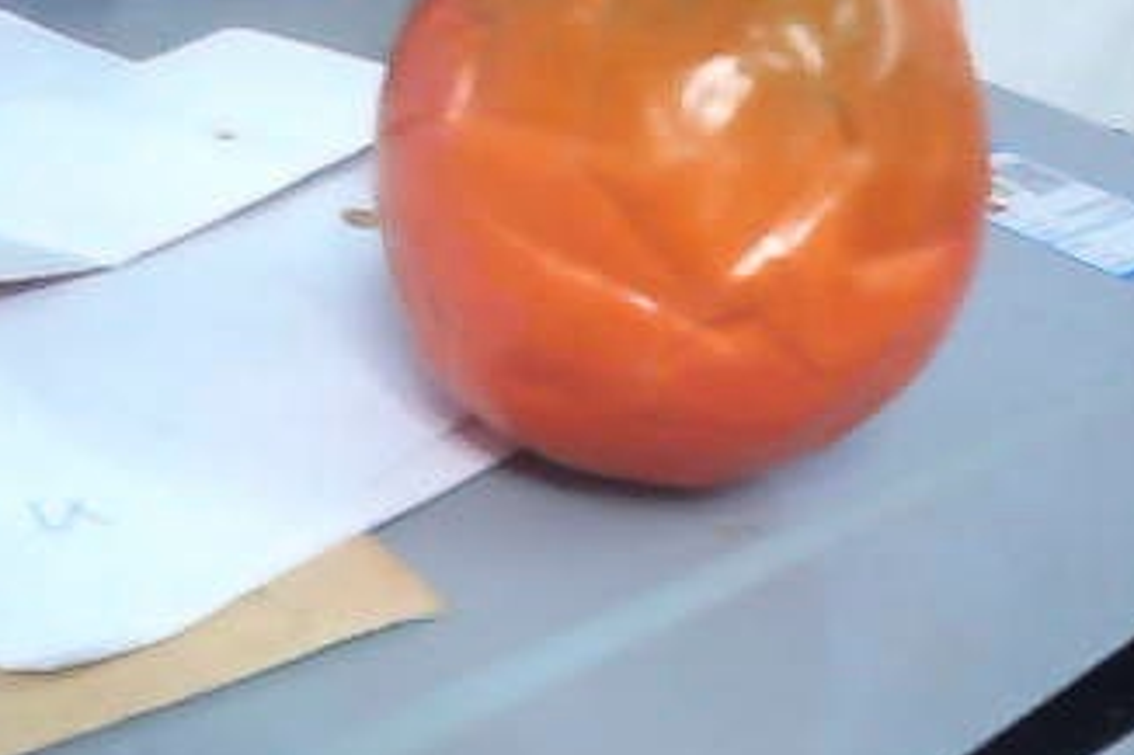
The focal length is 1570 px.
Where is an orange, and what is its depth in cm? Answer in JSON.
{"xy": [687, 158], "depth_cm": 16.5}
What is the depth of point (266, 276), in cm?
23.9
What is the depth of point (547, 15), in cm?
17.0
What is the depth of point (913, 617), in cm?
19.5
